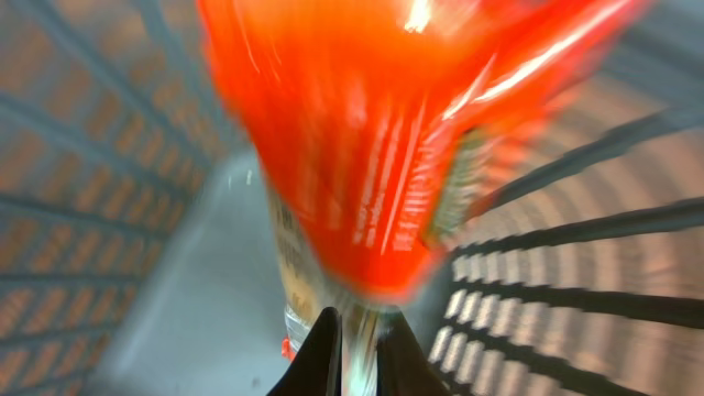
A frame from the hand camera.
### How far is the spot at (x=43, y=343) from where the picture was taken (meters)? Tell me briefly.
The camera is 0.22 metres from the spot at (x=43, y=343).

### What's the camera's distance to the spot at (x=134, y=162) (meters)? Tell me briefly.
Depth: 0.23 metres.

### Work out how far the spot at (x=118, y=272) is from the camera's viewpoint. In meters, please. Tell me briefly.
Around 0.26 metres.

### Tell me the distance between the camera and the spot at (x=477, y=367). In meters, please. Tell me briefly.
Somewhere near 0.21 metres.

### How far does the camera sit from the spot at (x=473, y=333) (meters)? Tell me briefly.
About 0.22 metres from the camera.

